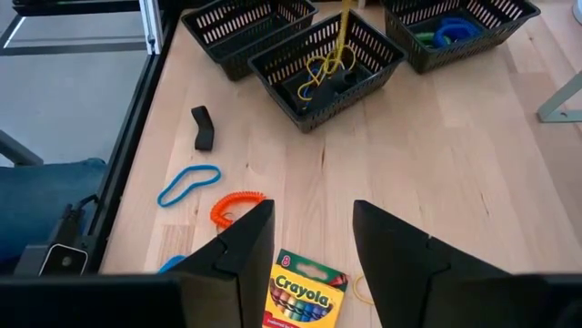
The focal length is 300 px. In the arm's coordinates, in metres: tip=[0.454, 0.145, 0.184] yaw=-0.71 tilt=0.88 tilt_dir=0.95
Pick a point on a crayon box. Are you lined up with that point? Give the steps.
Crayon box: pixel (304, 296)
Spot straight below the gripper: (322, 283)
Gap right in the image ≈ -0.017 m
Gap up in the image ≈ -0.011 m
Image right, in the arm's axes = (cos(yaw), sin(yaw)) = (cos(-0.71), sin(-0.71)) = (0.758, -0.652)
Image up, in the arm's axes = (-sin(yaw), cos(yaw)) = (0.652, 0.758)
Move = gap right × image right + gap up × image up = -0.017 × (0.758, -0.652) + (-0.011) × (0.652, 0.758) = (-0.020, 0.003) m
Target = tip + move = (0.454, 0.145) + (-0.020, 0.003) = (0.434, 0.148) m
Distance to move = √((-0.020)² + 0.003²) = 0.02022 m
Lined up (within 0.02 m)? 0.02022 ≥ 0.02, so no
